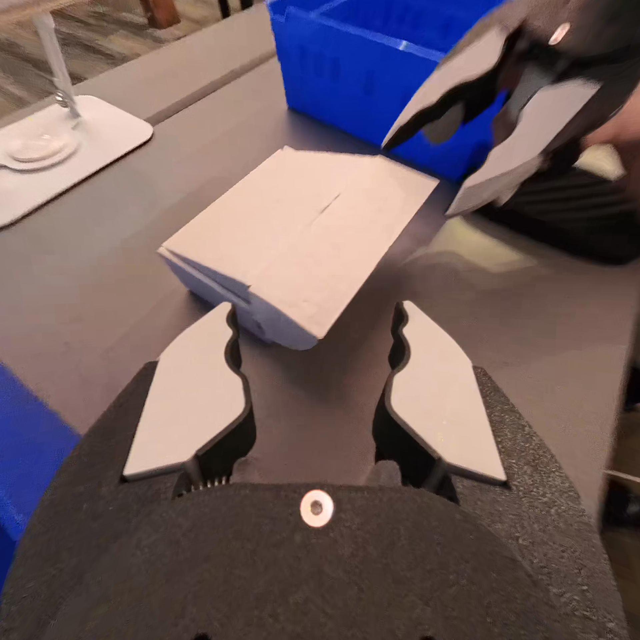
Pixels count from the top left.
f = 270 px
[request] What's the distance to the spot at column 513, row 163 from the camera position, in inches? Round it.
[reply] 6 in
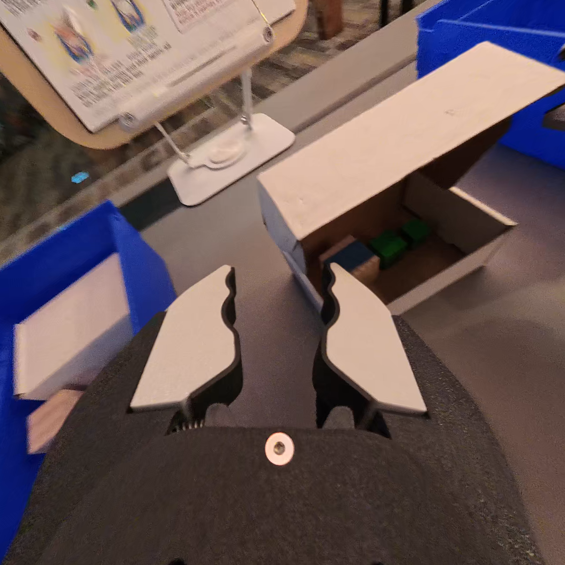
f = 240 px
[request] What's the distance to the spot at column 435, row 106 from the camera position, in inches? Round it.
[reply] 5 in
